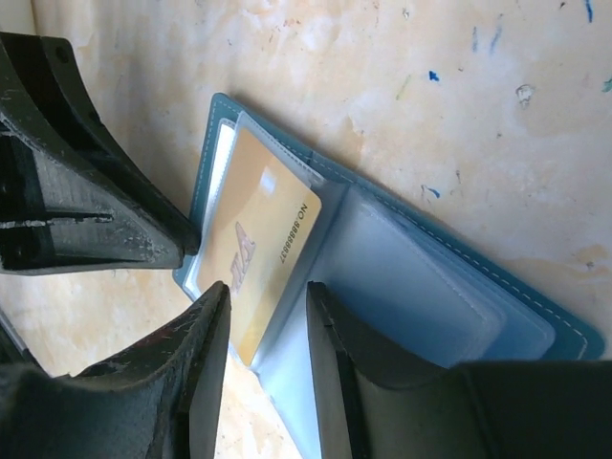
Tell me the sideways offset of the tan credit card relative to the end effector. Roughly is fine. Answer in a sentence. To be in line with the tan credit card, the fingertips should slide 1 mm to the left.
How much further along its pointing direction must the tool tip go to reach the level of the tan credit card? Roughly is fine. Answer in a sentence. The forward distance from the fingertips along the approach axis to the tan credit card is 27 mm.
